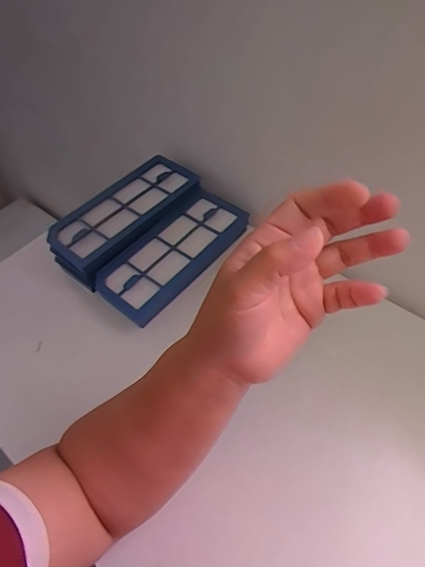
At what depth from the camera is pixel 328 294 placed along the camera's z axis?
257 millimetres

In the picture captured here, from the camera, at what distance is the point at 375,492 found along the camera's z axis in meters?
0.373

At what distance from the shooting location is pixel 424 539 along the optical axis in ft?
1.152

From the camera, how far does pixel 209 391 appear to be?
25.1 cm

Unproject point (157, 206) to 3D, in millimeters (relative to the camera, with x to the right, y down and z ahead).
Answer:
(-71, -99, 527)

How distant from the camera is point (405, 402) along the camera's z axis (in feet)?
1.391

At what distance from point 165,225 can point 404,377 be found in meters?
0.336

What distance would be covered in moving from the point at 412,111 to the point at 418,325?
9.21 inches

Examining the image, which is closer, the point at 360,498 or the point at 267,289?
the point at 267,289

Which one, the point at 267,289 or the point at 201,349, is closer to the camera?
the point at 267,289

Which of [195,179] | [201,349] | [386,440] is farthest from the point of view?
[195,179]

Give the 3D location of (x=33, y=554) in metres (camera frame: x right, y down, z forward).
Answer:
(-0.108, 0.164, 0.247)

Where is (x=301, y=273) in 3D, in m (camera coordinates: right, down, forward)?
(0.055, -0.006, 0.252)

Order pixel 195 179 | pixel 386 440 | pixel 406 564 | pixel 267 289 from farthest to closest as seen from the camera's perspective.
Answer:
pixel 195 179, pixel 386 440, pixel 406 564, pixel 267 289

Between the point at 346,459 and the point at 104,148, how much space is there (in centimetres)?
55.8

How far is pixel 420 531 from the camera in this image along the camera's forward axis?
35.5 centimetres

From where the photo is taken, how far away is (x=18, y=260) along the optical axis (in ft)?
1.829

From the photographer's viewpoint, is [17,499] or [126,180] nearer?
[17,499]

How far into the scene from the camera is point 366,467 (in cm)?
38.5

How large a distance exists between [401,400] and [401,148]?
250 mm

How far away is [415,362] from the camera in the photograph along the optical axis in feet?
1.451

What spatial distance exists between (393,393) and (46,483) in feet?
1.103

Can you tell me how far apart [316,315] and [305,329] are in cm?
1.2
